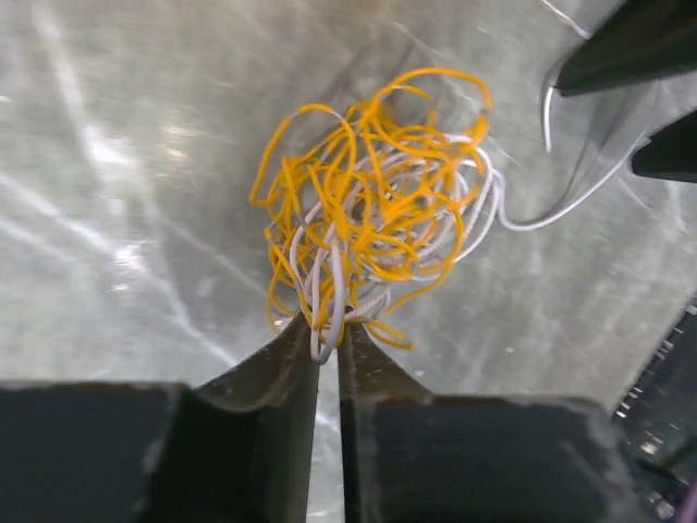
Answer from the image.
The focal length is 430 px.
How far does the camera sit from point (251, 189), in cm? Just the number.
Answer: 15.0
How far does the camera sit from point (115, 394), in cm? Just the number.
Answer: 3.4
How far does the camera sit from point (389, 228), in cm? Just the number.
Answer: 14.1
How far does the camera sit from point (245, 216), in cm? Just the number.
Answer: 15.3
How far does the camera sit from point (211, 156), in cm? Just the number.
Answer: 14.4
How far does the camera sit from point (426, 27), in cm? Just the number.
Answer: 14.6
